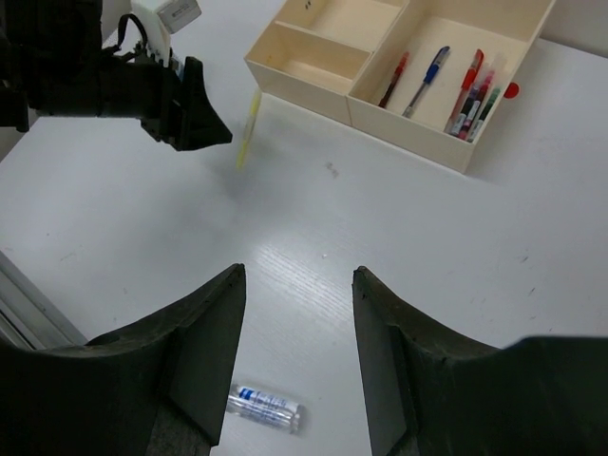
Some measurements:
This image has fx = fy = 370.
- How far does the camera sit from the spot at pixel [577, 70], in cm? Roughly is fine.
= 49
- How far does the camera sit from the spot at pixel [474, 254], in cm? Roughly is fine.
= 44
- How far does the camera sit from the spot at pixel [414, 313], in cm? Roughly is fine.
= 10
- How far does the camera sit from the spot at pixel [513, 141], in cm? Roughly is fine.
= 47
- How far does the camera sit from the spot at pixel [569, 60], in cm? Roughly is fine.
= 49
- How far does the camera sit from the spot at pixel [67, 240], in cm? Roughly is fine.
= 58
